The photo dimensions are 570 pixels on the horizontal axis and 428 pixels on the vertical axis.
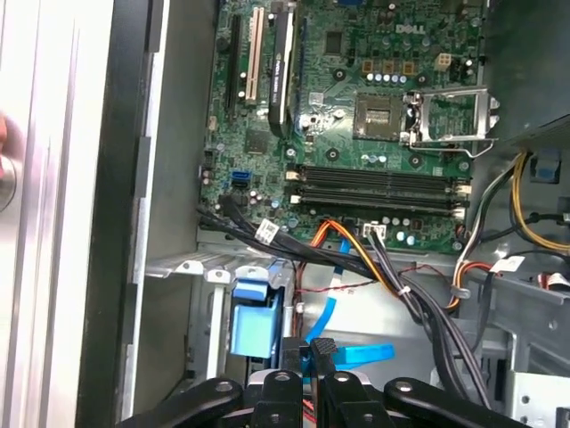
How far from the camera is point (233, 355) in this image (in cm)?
19.3

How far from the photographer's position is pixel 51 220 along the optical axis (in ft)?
1.203

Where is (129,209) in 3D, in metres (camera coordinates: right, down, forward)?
(-0.077, -0.005, 0.178)

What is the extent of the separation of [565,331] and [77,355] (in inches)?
16.27

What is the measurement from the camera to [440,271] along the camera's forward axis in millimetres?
322

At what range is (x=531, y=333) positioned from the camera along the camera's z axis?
8.41 inches

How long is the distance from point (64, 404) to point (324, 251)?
1.062 feet

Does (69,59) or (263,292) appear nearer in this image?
(263,292)

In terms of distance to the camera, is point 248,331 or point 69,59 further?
point 69,59

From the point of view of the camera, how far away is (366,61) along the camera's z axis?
319 mm

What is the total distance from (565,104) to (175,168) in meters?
0.256

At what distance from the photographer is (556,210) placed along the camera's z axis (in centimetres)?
31.9

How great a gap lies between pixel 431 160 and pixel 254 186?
0.163 metres

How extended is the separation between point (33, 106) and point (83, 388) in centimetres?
32.5

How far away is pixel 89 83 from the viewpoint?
0.366m

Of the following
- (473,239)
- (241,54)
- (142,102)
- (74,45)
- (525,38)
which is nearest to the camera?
(142,102)

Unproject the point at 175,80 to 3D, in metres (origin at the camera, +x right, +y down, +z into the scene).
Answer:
(-0.075, -0.096, 0.245)

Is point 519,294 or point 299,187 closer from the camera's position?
point 519,294

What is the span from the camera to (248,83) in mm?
319

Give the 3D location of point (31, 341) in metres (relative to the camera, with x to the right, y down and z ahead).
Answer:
(-0.264, 0.129, 0.366)

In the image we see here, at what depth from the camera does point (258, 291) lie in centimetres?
18.3

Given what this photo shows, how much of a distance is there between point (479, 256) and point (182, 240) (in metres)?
0.263

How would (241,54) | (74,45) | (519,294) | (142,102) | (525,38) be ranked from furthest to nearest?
(74,45) > (241,54) > (525,38) > (519,294) > (142,102)
